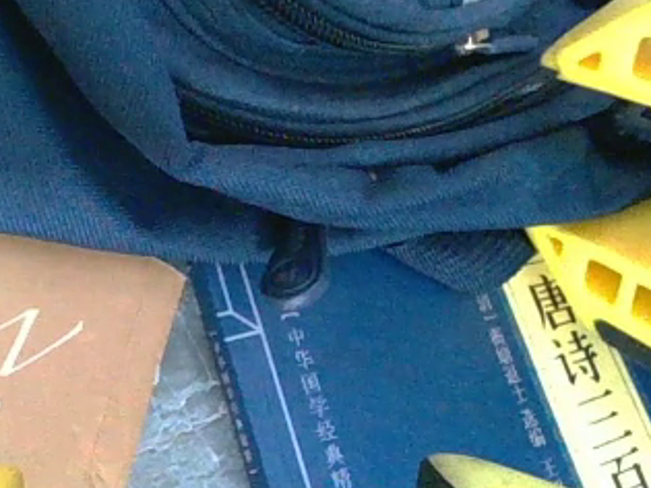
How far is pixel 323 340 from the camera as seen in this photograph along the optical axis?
0.188 meters

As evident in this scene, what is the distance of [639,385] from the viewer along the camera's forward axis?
235 millimetres

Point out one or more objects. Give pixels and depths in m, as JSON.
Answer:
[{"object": "navy book", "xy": [424, 404], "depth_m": 0.198}]

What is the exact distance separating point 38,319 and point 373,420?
80 millimetres

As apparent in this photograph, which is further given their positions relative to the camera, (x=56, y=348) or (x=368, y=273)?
(x=368, y=273)

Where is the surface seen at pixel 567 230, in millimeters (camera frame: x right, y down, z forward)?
(58, -4, 208)

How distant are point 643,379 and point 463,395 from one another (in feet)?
0.203

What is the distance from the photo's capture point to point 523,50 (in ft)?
0.645

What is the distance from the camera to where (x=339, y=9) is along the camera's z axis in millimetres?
153

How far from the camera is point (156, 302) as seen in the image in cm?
16.4

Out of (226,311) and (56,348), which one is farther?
(226,311)

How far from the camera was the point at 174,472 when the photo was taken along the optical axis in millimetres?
168

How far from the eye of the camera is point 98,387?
0.150m

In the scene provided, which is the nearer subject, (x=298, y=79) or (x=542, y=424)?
(x=298, y=79)

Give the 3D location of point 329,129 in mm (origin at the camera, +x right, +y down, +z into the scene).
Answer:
(1, -23, 163)

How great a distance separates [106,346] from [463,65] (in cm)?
10.0

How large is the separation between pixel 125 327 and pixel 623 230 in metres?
0.124

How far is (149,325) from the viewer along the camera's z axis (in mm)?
161
